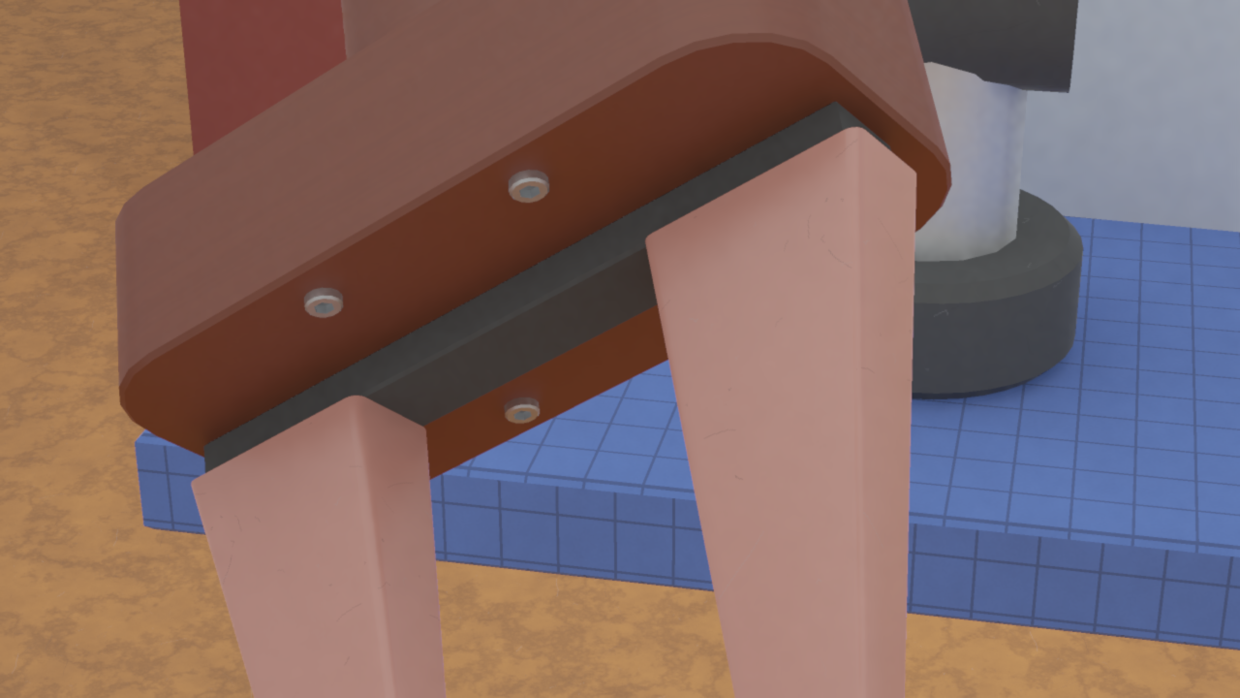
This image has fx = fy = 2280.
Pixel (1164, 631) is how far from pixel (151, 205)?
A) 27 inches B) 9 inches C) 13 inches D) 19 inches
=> C) 13 inches
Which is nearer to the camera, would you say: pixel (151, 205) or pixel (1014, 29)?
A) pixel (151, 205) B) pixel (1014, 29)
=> A) pixel (151, 205)
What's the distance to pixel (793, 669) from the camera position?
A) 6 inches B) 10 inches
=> B) 10 inches
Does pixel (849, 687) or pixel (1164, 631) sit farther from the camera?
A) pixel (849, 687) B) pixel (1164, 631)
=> B) pixel (1164, 631)
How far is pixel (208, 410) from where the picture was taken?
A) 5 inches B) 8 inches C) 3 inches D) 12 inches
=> D) 12 inches
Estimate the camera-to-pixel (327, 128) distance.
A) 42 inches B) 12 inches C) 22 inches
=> B) 12 inches
